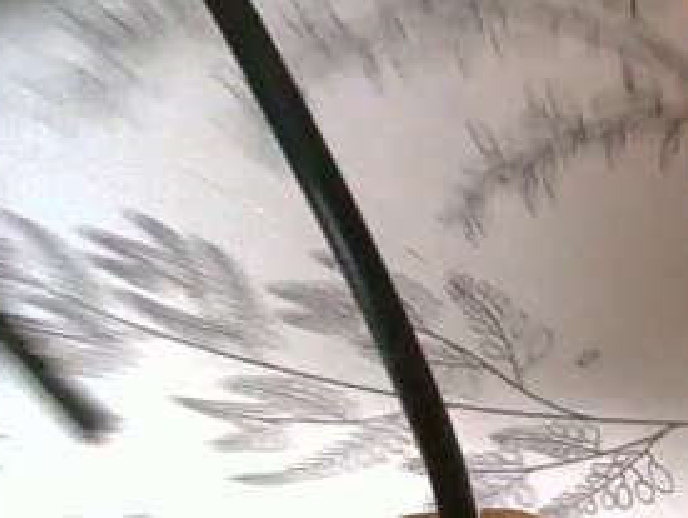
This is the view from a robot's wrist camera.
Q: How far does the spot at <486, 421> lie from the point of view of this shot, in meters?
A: Approximately 0.135 m.
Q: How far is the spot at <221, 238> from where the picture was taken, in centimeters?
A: Maybe 13.7 cm.
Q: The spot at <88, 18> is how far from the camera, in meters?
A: Close to 0.133 m.
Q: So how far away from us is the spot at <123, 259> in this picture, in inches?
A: I'd estimate 5.5 in.
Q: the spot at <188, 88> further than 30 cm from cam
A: No
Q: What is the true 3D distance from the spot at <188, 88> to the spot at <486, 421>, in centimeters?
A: It comes to 6.1 cm.
